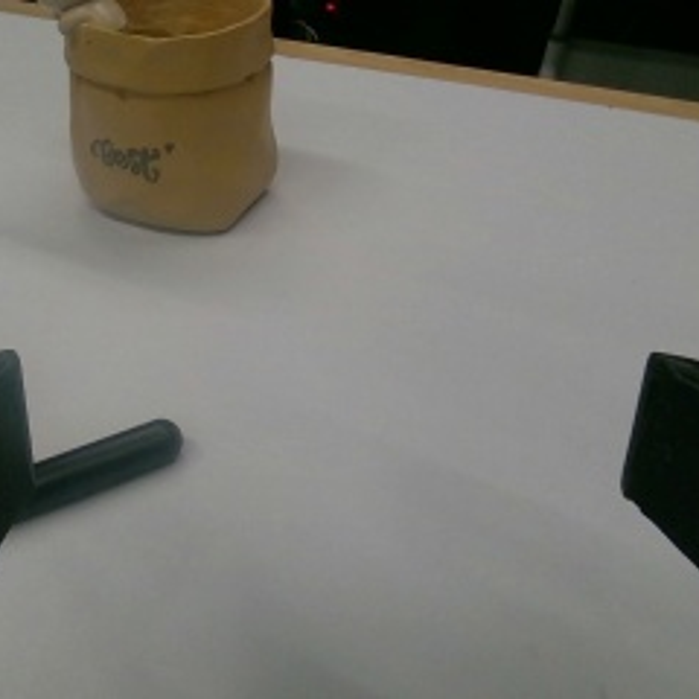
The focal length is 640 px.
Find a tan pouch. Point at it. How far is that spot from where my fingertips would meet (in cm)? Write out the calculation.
Where the fingertips would meet: at (319, 386), depth ~ 11.2 cm
Tan pouch: at (173, 123), depth ~ 22.3 cm
Ahead = object depth - fingertip depth = 22.3 - 11.2 = 11.1 cm
Right of the fingertips ~ -4.3 cm
Down from the fingertips ~ -8.6 cm
Straight-line distance = sqrt(ahead**2 + right**2 + down**2) = sqrt(11.1**2 + (-4.3)**2 + (-8.6)**2) = 14.7 cm
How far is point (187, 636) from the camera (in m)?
0.14
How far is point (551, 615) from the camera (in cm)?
13.6
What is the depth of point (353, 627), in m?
0.14
